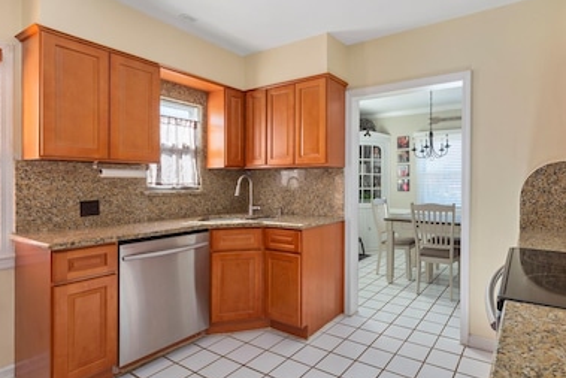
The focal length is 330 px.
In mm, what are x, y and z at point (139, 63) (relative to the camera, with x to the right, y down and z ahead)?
(-1008, -954, 2741)

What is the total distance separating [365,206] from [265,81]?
280 centimetres

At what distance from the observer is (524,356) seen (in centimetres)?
54

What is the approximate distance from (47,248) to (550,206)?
2.95 metres

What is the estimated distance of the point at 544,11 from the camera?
1843mm

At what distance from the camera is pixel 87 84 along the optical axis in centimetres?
250

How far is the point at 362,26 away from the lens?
2.57 metres

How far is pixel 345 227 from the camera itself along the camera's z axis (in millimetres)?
3010

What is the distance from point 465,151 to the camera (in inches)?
87.8

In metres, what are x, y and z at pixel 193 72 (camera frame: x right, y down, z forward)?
(-0.71, -1.03, 3.07)

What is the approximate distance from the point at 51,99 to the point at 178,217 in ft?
4.34

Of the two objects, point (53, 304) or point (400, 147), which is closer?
point (53, 304)

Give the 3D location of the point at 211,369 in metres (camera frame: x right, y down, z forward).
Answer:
(-0.41, 1.15, 2.33)

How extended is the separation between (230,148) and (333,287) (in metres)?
1.63

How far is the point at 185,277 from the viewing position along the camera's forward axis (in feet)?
8.68

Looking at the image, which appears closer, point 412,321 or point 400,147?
point 412,321

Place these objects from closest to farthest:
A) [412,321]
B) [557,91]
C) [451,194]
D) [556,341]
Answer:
[556,341]
[557,91]
[412,321]
[451,194]

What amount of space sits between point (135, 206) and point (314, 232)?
4.79 feet

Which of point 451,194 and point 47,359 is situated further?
point 451,194

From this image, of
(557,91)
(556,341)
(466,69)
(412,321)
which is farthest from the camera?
(412,321)

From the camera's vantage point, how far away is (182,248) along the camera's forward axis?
261cm

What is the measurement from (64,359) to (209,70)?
7.55 feet

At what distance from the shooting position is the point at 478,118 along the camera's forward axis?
2163mm
